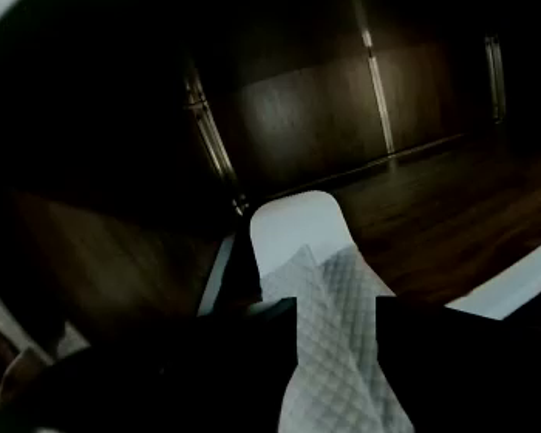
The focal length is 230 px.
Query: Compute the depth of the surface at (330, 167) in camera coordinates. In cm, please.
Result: It's roughly 48.5 centimeters from the lens.
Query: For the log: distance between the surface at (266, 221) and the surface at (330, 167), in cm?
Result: About 27.0 centimeters apart.
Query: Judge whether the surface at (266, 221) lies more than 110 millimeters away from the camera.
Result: yep
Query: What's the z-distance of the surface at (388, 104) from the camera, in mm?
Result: I'd estimate 414 millimeters.
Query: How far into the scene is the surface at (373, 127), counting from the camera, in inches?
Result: Estimated at 17.3 inches.
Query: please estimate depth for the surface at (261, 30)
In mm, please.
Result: Roughly 373 millimeters.
